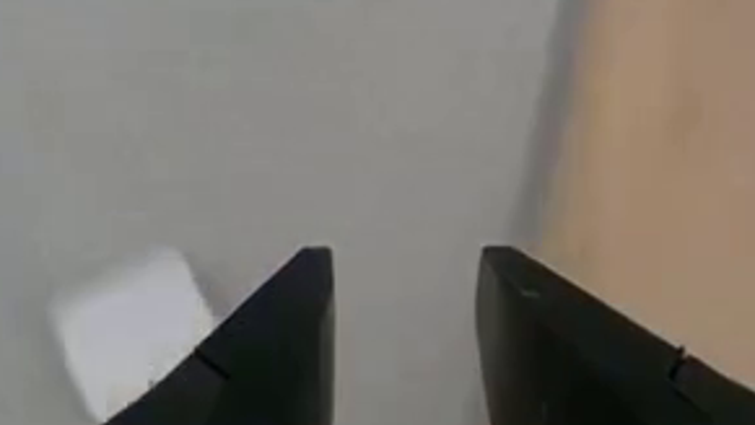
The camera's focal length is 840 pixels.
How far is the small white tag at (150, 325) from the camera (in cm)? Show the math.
Real size ~ 3.7 cm
Endpoints: (68, 366), (203, 299)
Size in the image = sqrt((203 - 68)**2 + (366 - 299)**2) = 151 px
Distance from the camera = focal length * real size / size in the image = 840 * 3.7 / 151 = 20.6 cm
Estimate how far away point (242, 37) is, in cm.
22.4
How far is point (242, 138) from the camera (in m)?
0.218
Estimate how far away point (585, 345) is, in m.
0.075
